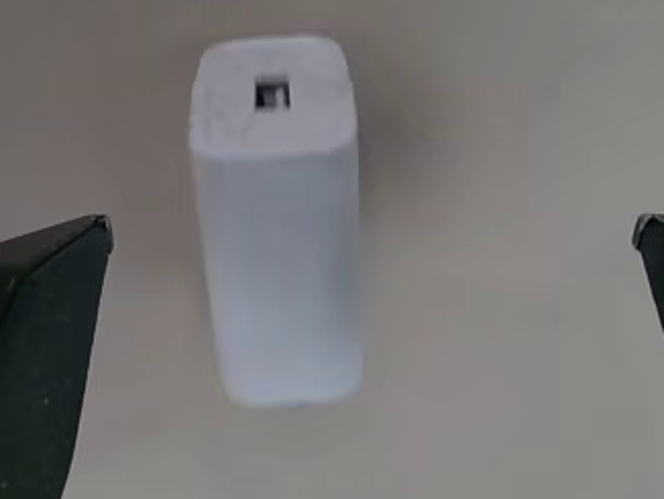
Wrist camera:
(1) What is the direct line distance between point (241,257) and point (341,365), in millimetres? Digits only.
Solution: 27
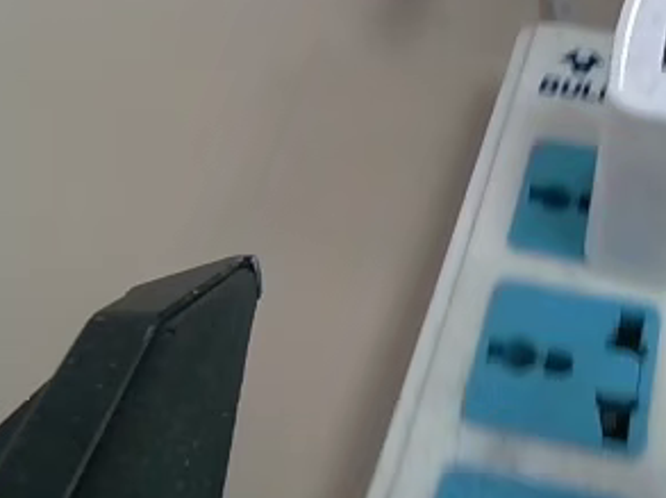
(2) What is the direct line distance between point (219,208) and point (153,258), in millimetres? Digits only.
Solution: 22
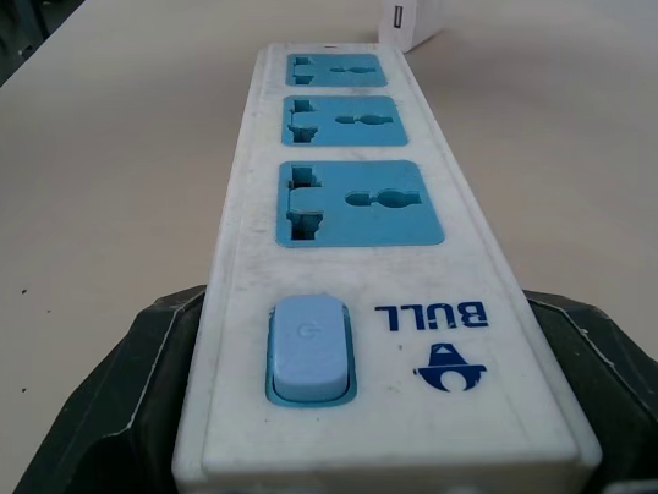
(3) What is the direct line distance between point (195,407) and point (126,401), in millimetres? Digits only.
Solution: 9
